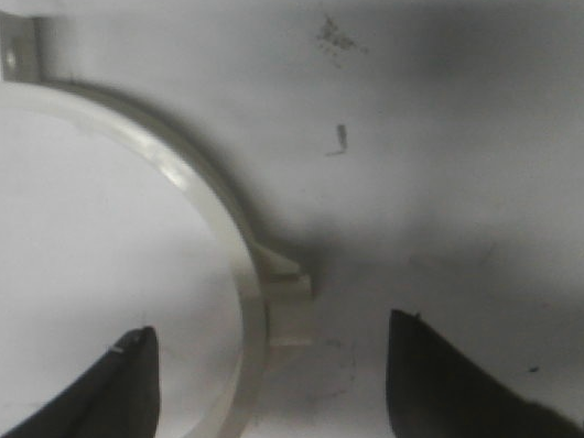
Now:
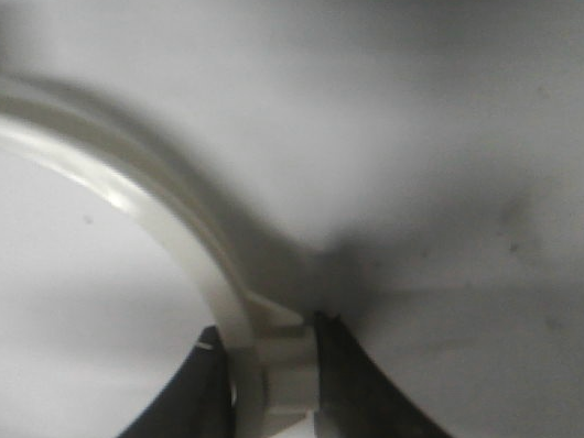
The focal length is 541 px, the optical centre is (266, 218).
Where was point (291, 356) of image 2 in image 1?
moved
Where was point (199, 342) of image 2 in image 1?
on the gripper
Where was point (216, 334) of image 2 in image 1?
on the gripper
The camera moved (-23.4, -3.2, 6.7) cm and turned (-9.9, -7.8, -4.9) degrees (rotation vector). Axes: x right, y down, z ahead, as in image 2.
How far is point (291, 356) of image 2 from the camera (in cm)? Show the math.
Same point in image 1: it moved, so can't triangulate
Estimated depth ≈ 11.2 cm
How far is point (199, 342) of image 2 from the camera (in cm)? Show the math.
Same point in image 1: it moves with the camera, so can't triangulate
Estimated depth ≈ 10.4 cm
